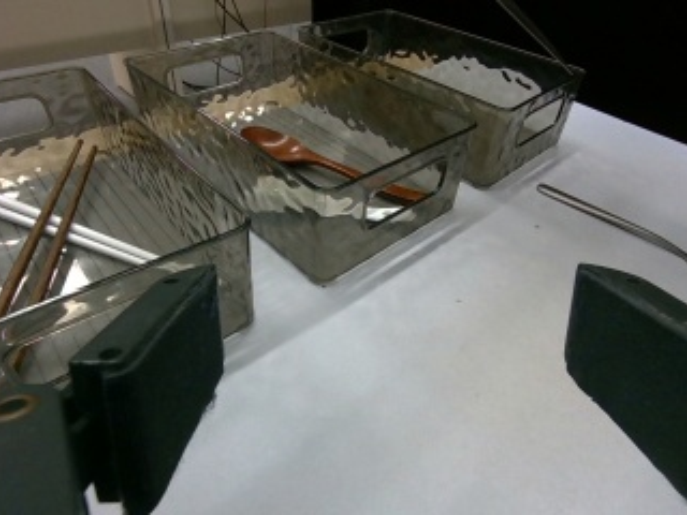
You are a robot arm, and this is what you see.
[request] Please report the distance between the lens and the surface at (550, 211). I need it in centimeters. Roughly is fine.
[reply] About 39 centimeters.
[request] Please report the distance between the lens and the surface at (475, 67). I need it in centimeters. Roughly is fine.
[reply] About 52 centimeters.
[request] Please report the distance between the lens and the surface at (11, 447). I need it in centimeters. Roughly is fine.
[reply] About 5 centimeters.
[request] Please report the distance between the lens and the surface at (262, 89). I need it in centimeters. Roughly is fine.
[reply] About 50 centimeters.
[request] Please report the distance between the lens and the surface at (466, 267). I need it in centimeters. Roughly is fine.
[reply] About 34 centimeters.
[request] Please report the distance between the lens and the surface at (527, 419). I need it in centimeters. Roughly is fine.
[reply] About 25 centimeters.
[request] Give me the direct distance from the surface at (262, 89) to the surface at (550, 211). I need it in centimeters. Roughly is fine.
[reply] About 32 centimeters.
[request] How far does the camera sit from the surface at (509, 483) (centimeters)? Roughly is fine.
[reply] About 22 centimeters.
